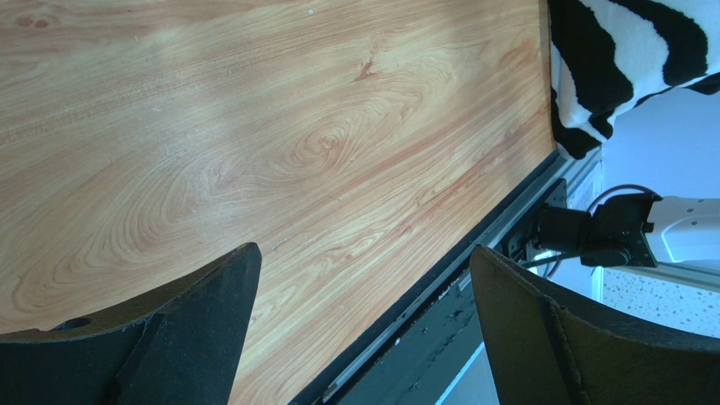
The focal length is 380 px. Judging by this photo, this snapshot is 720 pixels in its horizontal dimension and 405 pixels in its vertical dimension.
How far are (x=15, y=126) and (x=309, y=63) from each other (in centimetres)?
15.8

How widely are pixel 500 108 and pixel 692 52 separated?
0.23 meters

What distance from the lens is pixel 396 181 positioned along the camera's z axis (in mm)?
334

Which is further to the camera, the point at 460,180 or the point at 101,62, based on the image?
the point at 460,180

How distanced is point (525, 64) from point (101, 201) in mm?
466

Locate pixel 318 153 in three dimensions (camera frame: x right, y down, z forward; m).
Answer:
(-0.029, -0.035, 0.272)

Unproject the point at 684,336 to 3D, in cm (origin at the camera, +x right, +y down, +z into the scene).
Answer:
(6.0, 2.5, 6.8)

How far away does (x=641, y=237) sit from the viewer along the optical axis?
425 millimetres

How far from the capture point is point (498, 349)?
117 mm

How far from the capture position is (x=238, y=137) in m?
0.23

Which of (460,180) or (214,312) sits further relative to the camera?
(460,180)

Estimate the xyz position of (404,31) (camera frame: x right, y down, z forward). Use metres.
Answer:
(0.037, -0.141, 0.315)

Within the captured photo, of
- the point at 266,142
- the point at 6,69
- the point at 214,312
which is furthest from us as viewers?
the point at 266,142

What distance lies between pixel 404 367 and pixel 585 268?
1.874 feet

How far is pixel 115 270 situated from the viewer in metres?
0.20

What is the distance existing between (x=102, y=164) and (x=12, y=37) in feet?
0.19

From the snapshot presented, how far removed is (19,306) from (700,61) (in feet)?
2.12

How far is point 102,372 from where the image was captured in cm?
6.0

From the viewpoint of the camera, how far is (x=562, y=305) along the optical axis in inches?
3.43

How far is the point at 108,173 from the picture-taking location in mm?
187

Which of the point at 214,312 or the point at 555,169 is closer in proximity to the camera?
the point at 214,312

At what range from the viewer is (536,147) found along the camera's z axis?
52.7 cm

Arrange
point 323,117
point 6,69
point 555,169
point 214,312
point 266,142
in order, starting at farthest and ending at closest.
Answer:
point 555,169, point 323,117, point 266,142, point 6,69, point 214,312
